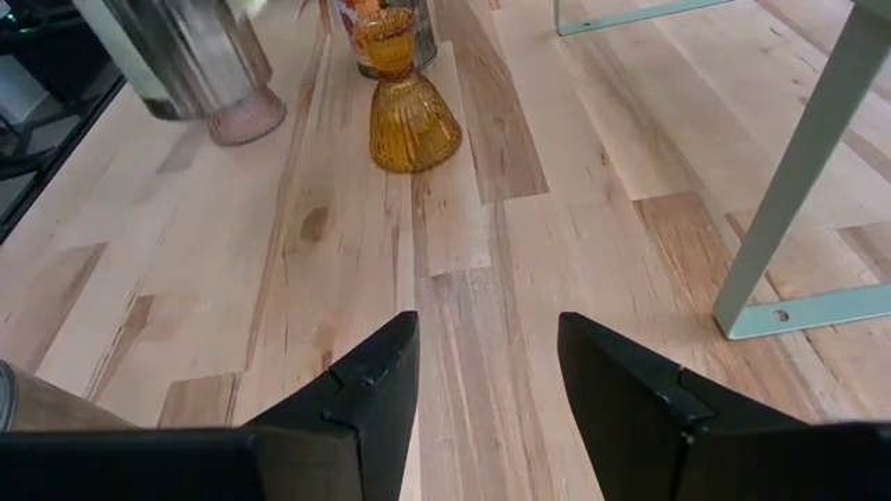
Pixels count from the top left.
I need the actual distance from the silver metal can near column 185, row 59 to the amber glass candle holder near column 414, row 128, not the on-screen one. about 0.138m
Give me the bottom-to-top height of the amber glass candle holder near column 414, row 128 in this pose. about 0.090m
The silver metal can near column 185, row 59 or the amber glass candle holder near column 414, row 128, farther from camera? the amber glass candle holder
